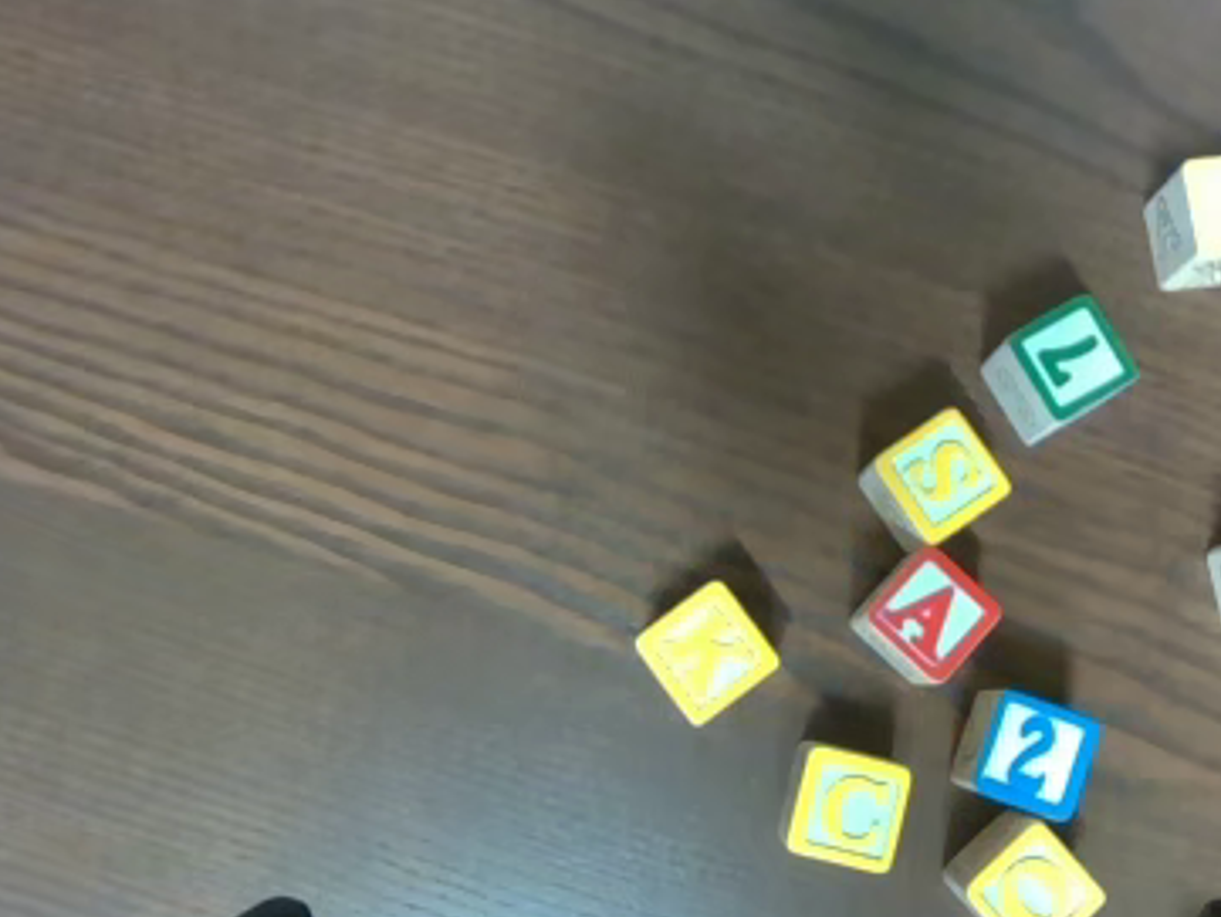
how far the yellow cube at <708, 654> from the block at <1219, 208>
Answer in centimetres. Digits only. 20.2
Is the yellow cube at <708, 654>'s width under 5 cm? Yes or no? yes
